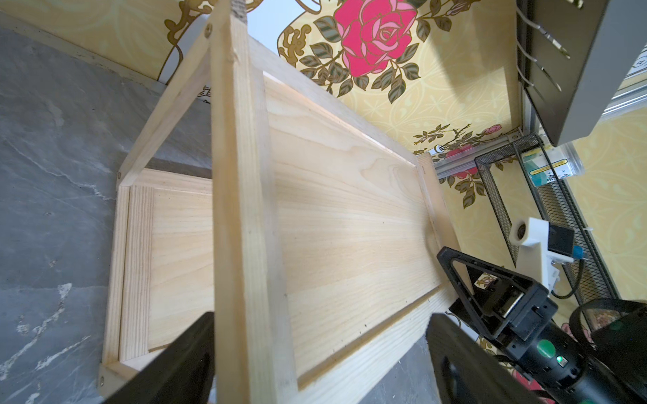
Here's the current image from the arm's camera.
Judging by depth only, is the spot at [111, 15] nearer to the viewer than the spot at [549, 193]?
yes
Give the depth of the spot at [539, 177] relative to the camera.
around 546 mm
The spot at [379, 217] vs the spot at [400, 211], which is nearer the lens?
the spot at [379, 217]
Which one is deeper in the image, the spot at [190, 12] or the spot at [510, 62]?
the spot at [510, 62]
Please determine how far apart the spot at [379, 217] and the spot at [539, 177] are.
around 573 mm
